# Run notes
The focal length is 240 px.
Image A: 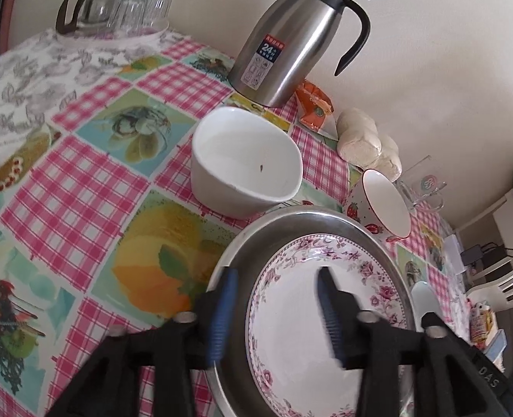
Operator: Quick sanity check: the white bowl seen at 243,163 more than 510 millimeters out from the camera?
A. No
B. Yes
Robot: A
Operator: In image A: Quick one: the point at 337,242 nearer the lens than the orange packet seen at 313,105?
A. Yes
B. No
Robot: A
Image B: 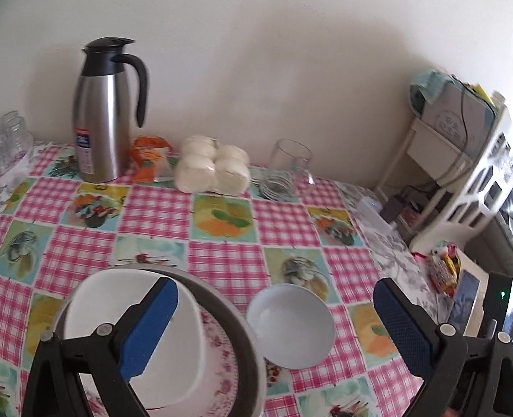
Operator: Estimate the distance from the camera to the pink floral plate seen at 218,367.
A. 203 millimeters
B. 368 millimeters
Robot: A
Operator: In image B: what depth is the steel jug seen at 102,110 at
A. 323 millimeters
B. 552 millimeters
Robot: A
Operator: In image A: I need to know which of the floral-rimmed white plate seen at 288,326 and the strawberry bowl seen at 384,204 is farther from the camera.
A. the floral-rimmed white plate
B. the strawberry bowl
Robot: B
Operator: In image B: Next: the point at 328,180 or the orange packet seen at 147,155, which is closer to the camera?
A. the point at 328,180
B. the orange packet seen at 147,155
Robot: B
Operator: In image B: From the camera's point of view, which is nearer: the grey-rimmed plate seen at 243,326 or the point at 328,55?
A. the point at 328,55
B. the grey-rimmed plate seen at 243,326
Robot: B
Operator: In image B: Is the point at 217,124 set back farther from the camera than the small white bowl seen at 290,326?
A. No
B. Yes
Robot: B
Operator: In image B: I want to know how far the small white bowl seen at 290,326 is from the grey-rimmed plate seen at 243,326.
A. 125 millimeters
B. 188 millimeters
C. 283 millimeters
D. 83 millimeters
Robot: D
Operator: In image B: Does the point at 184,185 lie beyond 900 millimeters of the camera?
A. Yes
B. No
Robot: B
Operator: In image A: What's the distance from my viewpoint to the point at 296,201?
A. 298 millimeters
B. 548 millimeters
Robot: A
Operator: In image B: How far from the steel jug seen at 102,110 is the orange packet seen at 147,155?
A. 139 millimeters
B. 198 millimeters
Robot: A
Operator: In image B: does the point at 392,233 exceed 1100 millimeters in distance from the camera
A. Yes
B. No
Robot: B
